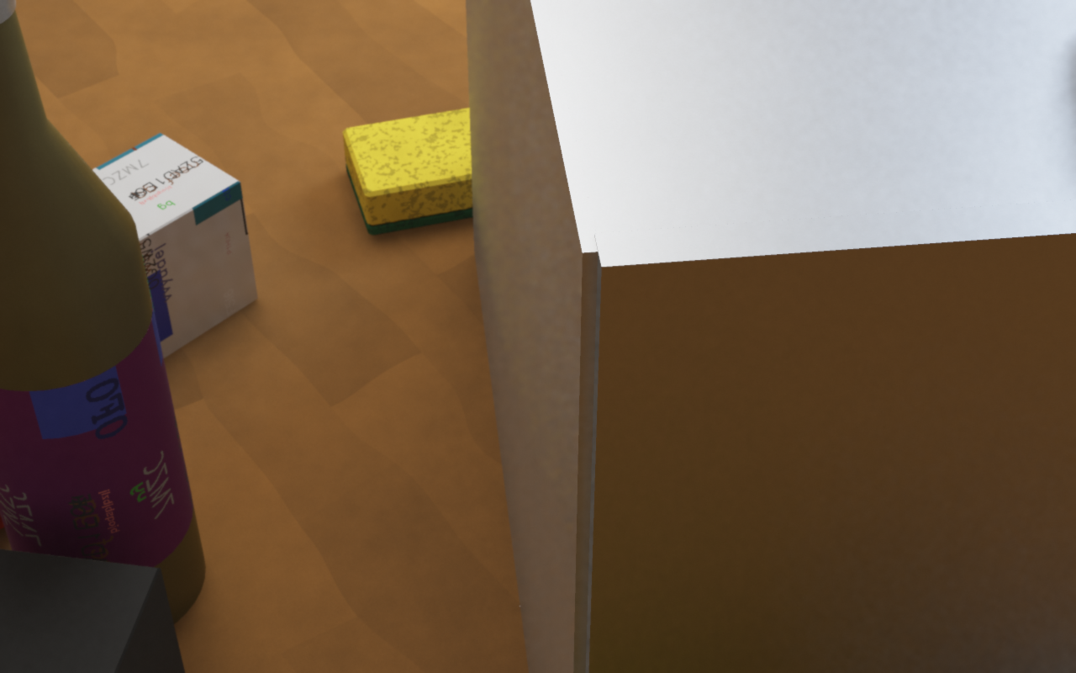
What depth does the camera see the sponge seen at column 411, row 171 at in inches?
35.5 in.
Out of the spot at pixel column 194, row 496 and the spot at pixel column 914, row 11, which one is the farther away?
The spot at pixel column 194, row 496.
Estimate depth: the spot at pixel column 11, row 116. Give it in inches.
21.7 in.
distance camera the spot at pixel column 51, row 223
Give it in inches.
22.5 in.
How far would I have to move to get from the sponge seen at column 411, row 171 to the spot at pixel column 914, row 11 in a straight line in inches?
18.9 in.
Tell me how far it is between the spot at pixel column 553, row 342 and the spot at pixel column 11, row 116. Give it in inches.
8.4 in.
What depth does the camera see the spot at pixel column 432, row 586 at in inches?
28.6 in.
